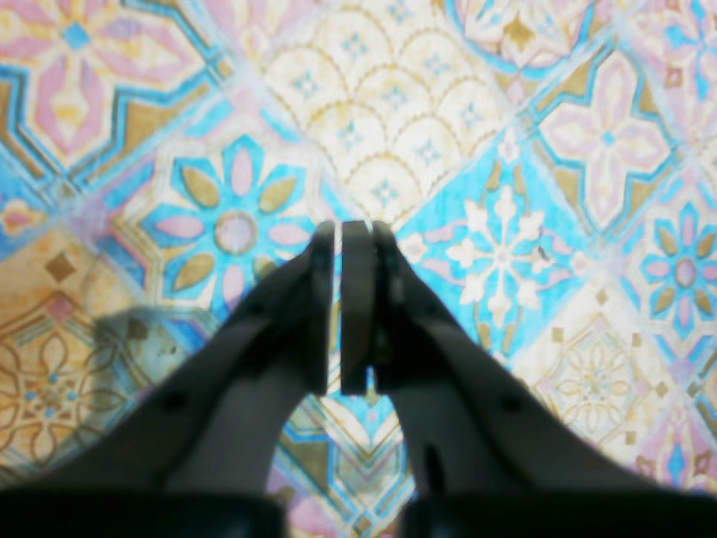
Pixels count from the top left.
Q1. Estimate the true distance between pixel column 373, row 495 and pixel column 546, row 354. In centimetres, please.
A1. Around 10.7 centimeters

Q2. Compute the depth of pixel column 367, row 42 in camera coordinates. In centimetres, please.
A2. Around 17.6 centimeters

Q3. Estimate the camera's range to pixel column 478, row 298. In centimetres, please.
A3. Around 19.2 centimeters

Q4. How far from the camera would you say pixel column 546, row 354 is (centimetres)?
A4. Around 20.3 centimeters

